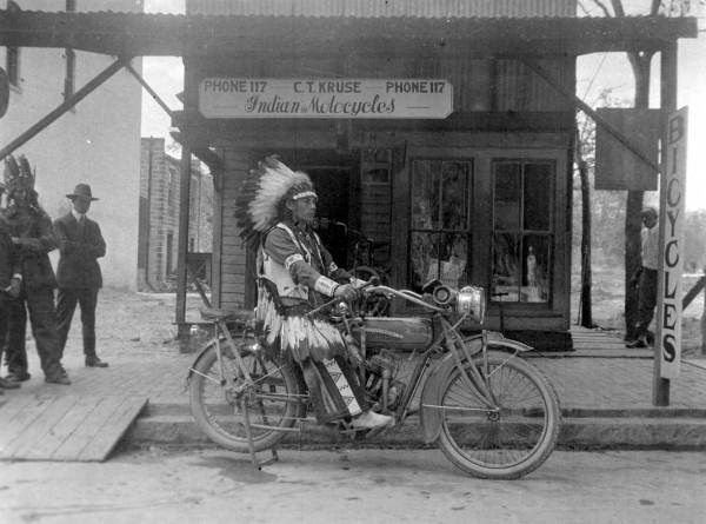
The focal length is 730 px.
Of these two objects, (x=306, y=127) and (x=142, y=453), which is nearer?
(x=142, y=453)

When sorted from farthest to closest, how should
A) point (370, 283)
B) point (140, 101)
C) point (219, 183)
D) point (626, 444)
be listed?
point (140, 101)
point (219, 183)
point (626, 444)
point (370, 283)

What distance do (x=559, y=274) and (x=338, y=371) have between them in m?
5.35

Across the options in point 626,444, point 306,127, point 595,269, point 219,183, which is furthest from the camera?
point 595,269

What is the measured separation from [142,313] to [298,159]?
660 centimetres

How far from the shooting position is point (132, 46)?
22.2 ft

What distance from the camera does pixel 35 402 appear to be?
5660mm

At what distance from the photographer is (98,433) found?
5.06 meters

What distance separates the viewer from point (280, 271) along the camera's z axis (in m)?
4.78

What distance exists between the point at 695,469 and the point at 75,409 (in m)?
4.46

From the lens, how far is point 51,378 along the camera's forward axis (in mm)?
6523

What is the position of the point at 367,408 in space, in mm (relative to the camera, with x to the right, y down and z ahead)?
(94, 931, 4633)

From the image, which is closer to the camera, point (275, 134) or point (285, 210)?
point (285, 210)

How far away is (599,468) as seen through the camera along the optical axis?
4.85 m

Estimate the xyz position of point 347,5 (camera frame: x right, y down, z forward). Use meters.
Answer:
(-0.07, -3.51, 9.95)

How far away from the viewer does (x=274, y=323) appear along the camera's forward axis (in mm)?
4785

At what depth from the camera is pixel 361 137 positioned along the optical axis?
339 inches

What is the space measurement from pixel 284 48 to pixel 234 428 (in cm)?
381

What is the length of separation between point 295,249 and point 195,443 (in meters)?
1.71

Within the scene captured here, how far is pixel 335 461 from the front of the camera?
4941 mm

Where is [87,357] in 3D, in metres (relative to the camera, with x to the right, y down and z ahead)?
(-2.78, 1.00, 7.60)

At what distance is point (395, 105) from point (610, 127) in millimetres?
1930
